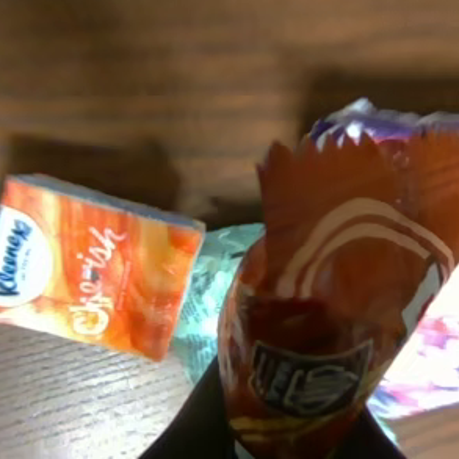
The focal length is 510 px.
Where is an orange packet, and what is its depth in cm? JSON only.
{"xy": [91, 254], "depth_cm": 18.2}
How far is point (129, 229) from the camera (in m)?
0.18
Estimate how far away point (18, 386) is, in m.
0.20
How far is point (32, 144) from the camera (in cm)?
20.3
